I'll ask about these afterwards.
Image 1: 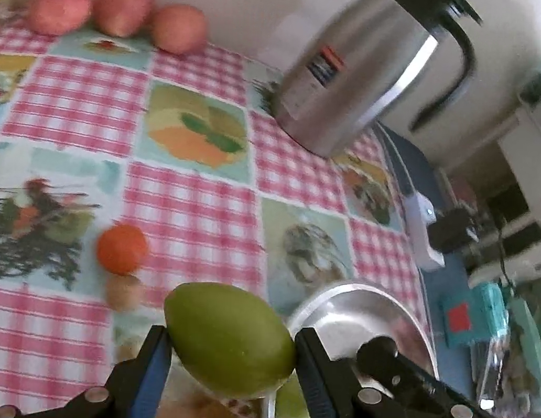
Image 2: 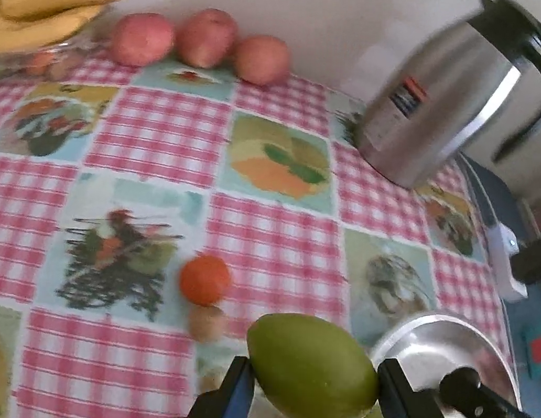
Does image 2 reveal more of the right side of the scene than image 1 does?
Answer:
No.
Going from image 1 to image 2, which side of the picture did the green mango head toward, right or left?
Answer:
Right.
